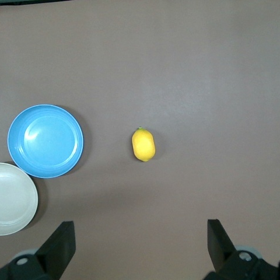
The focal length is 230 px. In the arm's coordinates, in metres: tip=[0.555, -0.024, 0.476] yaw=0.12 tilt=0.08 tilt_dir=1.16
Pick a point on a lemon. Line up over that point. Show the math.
Lemon: at (143, 145)
Spot straight below the gripper: (143, 156)
Error right in the image ≈ -0.001 m
Error up in the image ≈ 0.030 m
Image right, in the arm's axes = (cos(yaw), sin(yaw)) = (cos(0.12), sin(0.12)) = (0.993, 0.120)
Image up, in the arm's axes = (-sin(yaw), cos(yaw)) = (-0.120, 0.993)
Move = error right × image right + error up × image up = -0.001 × (0.993, 0.120) + 0.030 × (-0.120, 0.993) = (-0.005, 0.030) m
New position = tip + move = (0.555, -0.024) + (-0.005, 0.030) = (0.550, 0.006) m
Length of the move = √((-0.005)² + 0.030²) = 0.030 m
Lined up already (within 0.02 m)? 0.030 ≥ 0.02, so no
